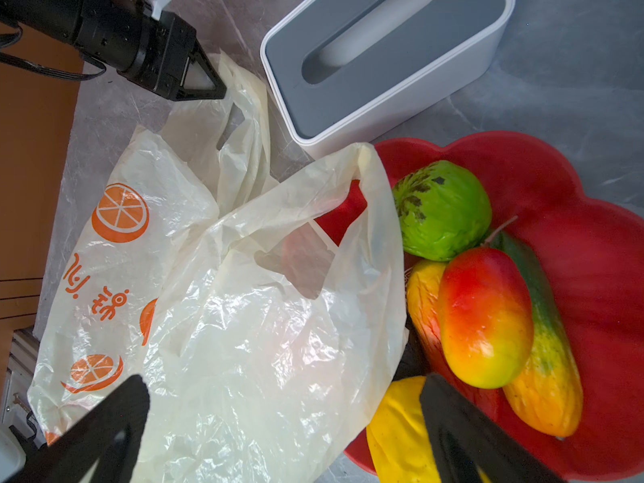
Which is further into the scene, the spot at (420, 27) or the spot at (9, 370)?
the spot at (9, 370)

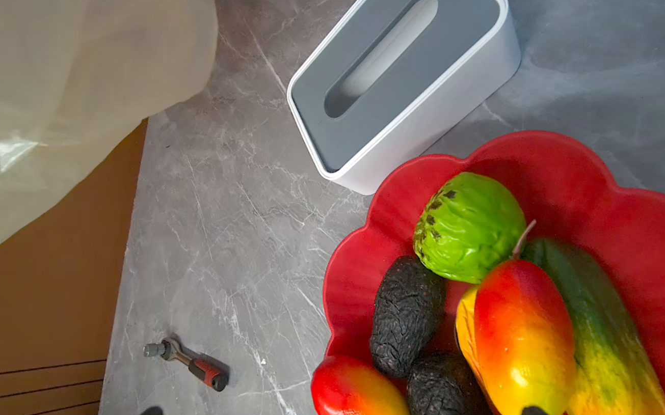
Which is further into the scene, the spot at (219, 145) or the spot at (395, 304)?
the spot at (219, 145)

